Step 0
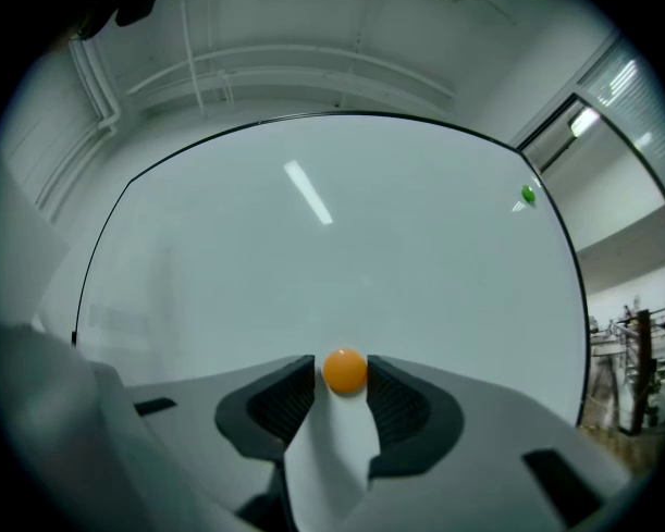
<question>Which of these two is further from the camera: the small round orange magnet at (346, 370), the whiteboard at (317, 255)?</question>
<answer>the whiteboard</answer>
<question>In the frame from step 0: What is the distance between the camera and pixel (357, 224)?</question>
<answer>15.5 cm</answer>
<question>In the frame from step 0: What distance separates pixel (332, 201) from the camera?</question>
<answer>16.8 cm</answer>
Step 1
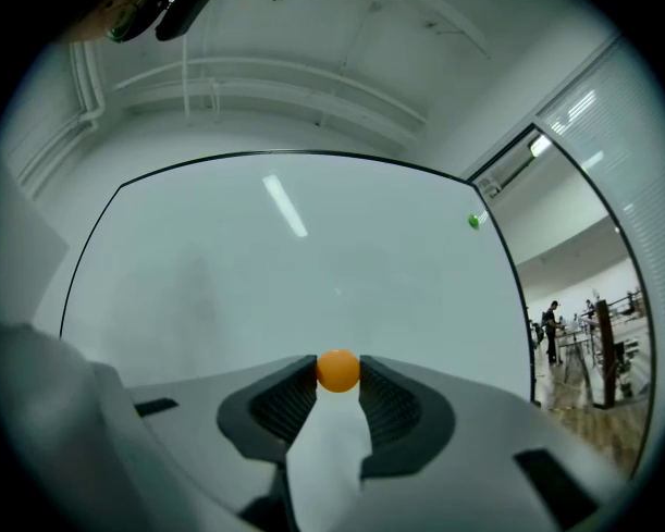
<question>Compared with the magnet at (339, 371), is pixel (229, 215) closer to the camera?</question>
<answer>no</answer>
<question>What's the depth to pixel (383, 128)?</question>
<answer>149.0 cm</answer>
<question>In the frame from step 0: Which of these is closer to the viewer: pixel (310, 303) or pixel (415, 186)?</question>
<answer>pixel (310, 303)</answer>
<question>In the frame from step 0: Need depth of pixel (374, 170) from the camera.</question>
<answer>18.3 cm</answer>
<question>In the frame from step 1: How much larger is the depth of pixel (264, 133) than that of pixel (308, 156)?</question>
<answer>91.5 cm</answer>
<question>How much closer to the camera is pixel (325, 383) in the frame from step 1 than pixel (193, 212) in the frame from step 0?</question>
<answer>9.2 cm</answer>
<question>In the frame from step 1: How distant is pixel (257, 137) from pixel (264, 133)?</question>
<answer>11.2 cm</answer>
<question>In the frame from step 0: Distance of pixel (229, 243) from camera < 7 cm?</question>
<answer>no</answer>
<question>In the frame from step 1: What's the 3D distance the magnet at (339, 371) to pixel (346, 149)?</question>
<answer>191.2 cm</answer>
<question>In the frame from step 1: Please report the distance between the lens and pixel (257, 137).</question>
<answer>119.8 cm</answer>
